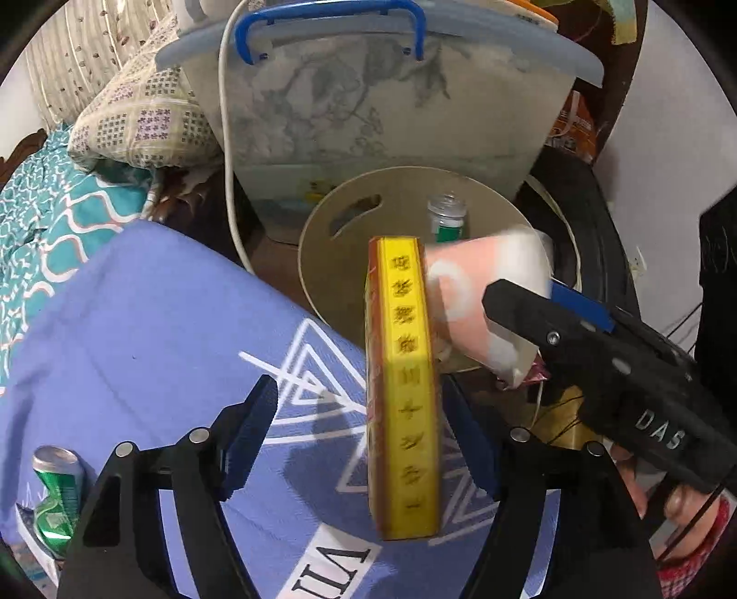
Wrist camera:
- which one is more distant the surface at column 149, row 255 or the surface at column 202, row 132
- The surface at column 202, row 132.
- Estimate the distance from the camera to the surface at column 359, row 518.
- 4.8 inches.
- How far is the surface at column 343, row 222 away from the surface at column 396, row 115?
- 4.9 inches.
- camera to the surface at column 502, row 265 distance pls
- 4.9 inches.
- What is the distance between the camera and the surface at column 343, row 222?
- 11.2 inches.
- whats closer to the camera the surface at column 588, row 304 or the surface at column 396, row 115
- The surface at column 588, row 304.
- Judging from the image, how far is the surface at column 502, row 265 from the surface at column 588, row 304?
- 2.6 inches.
